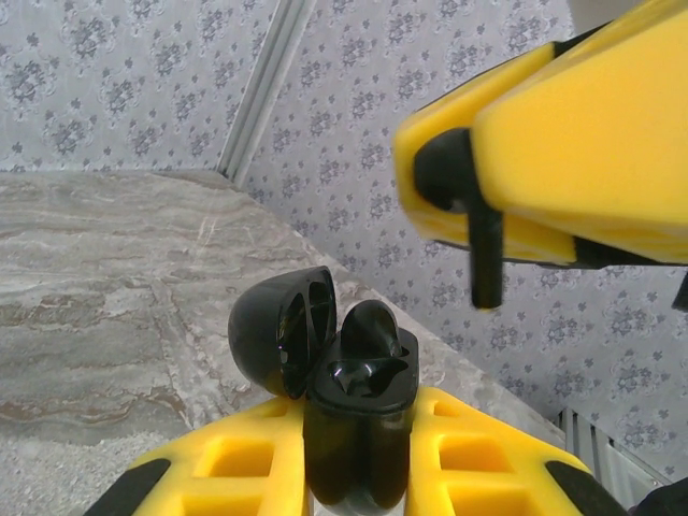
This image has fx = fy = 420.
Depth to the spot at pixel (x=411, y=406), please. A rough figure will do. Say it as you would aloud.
seven centimetres
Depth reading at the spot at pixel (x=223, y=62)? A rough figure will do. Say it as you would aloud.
sixty-nine centimetres
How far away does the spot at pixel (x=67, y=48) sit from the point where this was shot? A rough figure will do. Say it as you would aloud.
forty-nine centimetres
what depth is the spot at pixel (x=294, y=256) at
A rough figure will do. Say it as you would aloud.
sixty-four centimetres
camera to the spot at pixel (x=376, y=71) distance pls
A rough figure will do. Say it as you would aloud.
sixty-nine centimetres
